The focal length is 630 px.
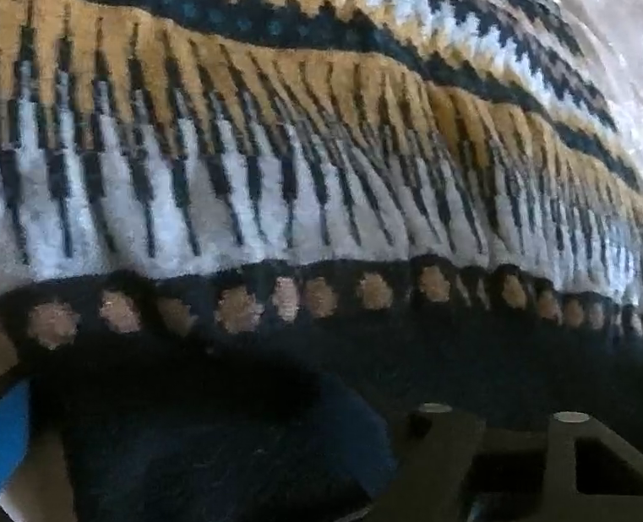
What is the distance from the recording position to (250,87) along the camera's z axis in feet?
0.647

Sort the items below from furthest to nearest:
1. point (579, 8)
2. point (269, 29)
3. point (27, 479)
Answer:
1. point (579, 8)
2. point (269, 29)
3. point (27, 479)

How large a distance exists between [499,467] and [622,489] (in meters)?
0.020

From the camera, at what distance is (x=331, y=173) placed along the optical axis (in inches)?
7.89

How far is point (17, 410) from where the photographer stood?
4.18 inches

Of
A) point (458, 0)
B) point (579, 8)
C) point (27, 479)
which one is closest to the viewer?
point (27, 479)

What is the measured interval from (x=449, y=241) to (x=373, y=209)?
0.123 feet

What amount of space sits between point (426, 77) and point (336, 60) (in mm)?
49

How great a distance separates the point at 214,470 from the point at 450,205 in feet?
0.458

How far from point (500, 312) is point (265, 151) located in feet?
0.355

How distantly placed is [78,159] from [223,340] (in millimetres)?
58

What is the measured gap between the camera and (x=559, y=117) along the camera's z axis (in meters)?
0.330

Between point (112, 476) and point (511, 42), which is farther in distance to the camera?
point (511, 42)

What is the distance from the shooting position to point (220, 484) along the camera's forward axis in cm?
13.9

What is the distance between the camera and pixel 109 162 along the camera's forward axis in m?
0.152

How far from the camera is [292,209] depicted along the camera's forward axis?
0.185 meters

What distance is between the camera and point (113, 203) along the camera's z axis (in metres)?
0.149

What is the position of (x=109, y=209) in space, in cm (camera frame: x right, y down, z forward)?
(-5.1, -1.2, 14.7)

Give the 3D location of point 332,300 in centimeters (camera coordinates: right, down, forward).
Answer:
(0.3, 1.1, 18.1)

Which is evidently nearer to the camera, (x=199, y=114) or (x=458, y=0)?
(x=199, y=114)

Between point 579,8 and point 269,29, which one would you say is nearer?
point 269,29

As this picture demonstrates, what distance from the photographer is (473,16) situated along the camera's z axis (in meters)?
0.307

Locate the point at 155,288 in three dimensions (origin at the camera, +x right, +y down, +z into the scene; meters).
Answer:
(-0.040, 0.007, 0.148)
